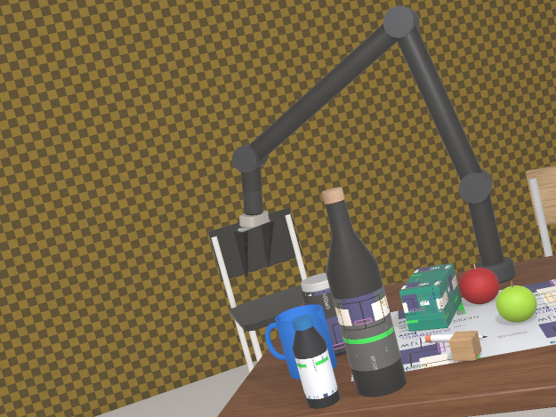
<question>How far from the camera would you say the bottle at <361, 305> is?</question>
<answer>~942 mm</answer>
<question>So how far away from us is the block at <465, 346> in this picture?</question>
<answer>~995 mm</answer>
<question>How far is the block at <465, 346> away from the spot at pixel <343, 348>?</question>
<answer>~234 mm</answer>
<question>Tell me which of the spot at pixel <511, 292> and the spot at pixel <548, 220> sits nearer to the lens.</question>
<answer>The spot at pixel <511, 292></answer>
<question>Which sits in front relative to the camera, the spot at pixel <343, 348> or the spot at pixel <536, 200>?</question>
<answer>The spot at pixel <343, 348></answer>
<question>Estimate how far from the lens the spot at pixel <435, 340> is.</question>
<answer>~1101 mm</answer>
